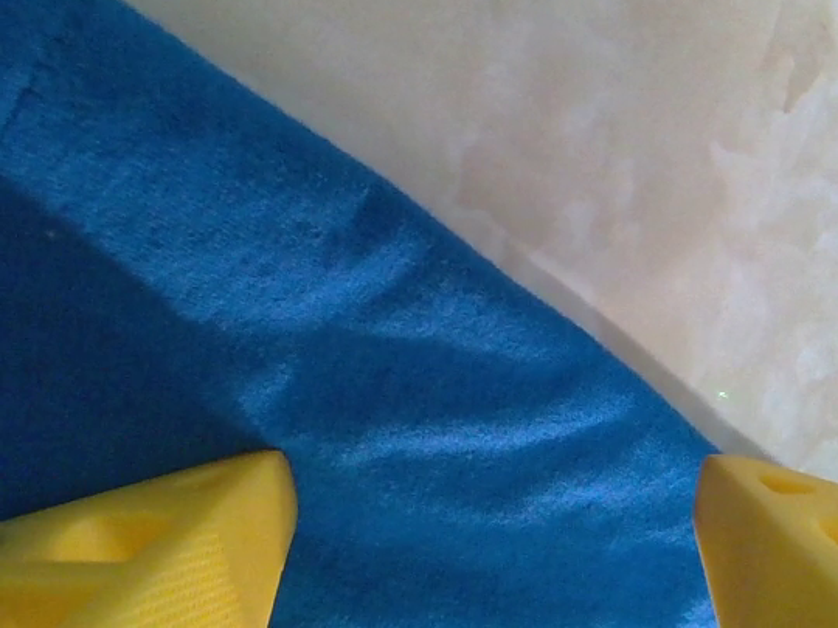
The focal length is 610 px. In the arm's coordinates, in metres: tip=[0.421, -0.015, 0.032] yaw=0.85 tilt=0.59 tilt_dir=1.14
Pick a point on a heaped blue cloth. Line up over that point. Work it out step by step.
Heaped blue cloth: at (222, 290)
Spot straight below the gripper: (450, 442)
Offset right in the image ~ -0.033 m
Offset up in the image ~ 0.033 m
Image right, in the arm's axes = (cos(yaw), sin(yaw)) = (cos(0.85), sin(0.85)) = (0.660, 0.751)
Image up, in the arm's axes = (-sin(yaw), cos(yaw)) = (-0.751, 0.660)
Move = offset right * image right + offset up * image up = -0.033 * (0.660, 0.751) + 0.033 * (-0.751, 0.660) = (-0.047, -0.003) m
Target = tip + move = (0.421, -0.015) + (-0.047, -0.003) = (0.374, -0.018) m
Distance to move = sqrt((-0.047)**2 + (-0.003)**2) = 0.047 m
Lined up before the move (within 0.02 m)? 0.047 >= 0.02, so no
